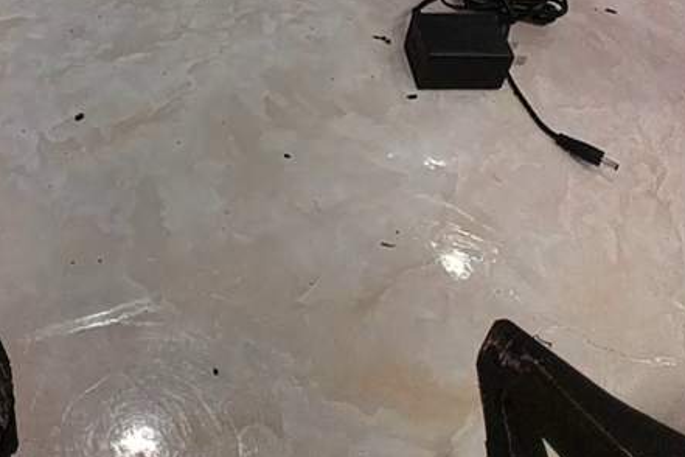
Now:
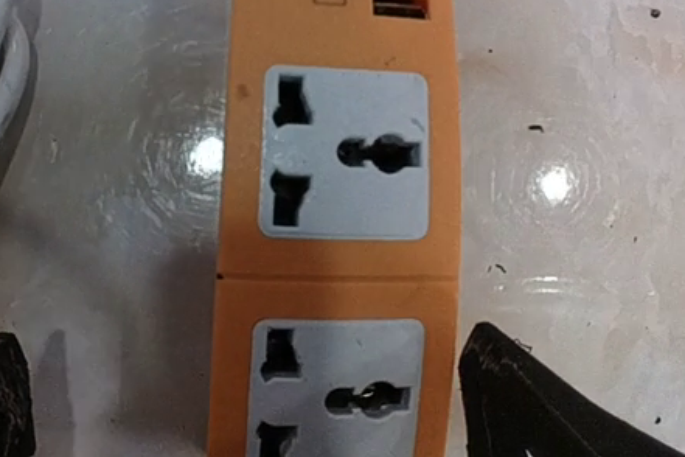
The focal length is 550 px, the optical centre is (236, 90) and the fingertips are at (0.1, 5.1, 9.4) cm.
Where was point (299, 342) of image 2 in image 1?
out of view
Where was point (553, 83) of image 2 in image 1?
[0, 203]
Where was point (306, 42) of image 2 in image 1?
out of view
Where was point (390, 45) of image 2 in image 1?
out of view
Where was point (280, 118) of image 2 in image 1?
out of view
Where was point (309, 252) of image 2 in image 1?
out of view
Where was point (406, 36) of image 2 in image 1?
out of view
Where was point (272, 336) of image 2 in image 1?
out of view
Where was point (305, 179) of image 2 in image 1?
out of view
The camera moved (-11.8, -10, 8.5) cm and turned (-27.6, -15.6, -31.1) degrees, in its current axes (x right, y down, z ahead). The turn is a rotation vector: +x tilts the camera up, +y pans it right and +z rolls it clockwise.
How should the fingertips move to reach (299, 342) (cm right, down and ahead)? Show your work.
Same point in image 1: out of view, so can't triangulate
Estimated depth ≈ 9.6 cm
Right of the camera ≈ 1.2 cm
Down from the camera ≈ 4.8 cm
Offset = (right, down, depth) - fingertips = (1.2, 4.8, 9.6) - (0.1, 5.1, 9.4) = (1.1, -0.3, 0.2) cm
Between the fingers? yes
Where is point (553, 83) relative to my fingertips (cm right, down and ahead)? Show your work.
Same point in image 1: (0, 203)
Lens distortion: too large to triangulate
Estimated depth ≈ 14.3 cm
Right of the camera ≈ 9.3 cm
Down from the camera ≈ -0.2 cm
Offset = (right, down, depth) - fingertips = (9.3, -0.2, 14.3) - (0.1, 5.1, 9.4) = (9.2, -5.3, 4.9) cm
Between the fingers? no
